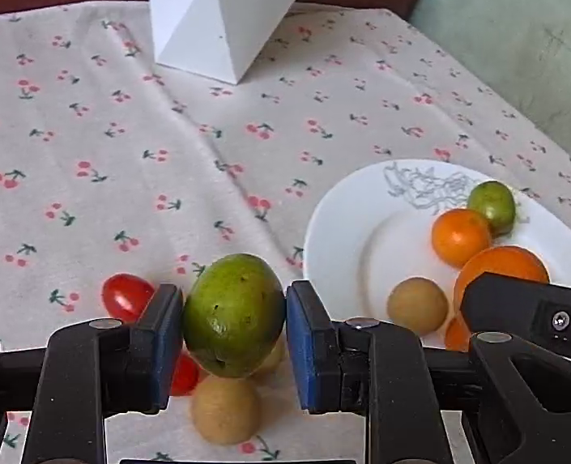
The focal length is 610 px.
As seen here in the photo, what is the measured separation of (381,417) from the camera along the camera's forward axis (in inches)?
3.07

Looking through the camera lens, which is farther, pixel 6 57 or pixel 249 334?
pixel 6 57

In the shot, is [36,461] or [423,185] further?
[423,185]

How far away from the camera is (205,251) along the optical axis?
282 millimetres

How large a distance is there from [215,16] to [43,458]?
316 mm

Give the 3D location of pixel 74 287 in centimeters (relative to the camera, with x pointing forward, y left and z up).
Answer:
(24.4, 8.8, -2.5)

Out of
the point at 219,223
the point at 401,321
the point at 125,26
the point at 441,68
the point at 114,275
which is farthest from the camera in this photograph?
the point at 441,68

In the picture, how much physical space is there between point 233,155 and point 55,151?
98mm

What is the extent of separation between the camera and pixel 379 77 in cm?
45.2

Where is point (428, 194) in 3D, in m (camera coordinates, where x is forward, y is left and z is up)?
(0.346, -0.083, 0.020)

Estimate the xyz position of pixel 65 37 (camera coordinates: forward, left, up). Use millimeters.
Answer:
(367, 146, 127)

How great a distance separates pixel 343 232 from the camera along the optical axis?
0.985ft

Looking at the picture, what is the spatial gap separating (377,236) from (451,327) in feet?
0.217

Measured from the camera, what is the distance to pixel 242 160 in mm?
333

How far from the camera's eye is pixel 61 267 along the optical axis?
0.248 metres

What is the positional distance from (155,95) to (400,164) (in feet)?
0.500

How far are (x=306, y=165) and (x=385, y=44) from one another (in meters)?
0.206

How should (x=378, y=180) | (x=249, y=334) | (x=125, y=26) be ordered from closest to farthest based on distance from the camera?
(x=249, y=334)
(x=378, y=180)
(x=125, y=26)

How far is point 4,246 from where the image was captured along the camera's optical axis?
244mm

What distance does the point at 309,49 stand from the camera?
456 millimetres

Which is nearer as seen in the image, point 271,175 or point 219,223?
point 219,223

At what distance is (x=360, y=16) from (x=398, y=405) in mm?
489

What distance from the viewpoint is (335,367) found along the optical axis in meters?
0.110
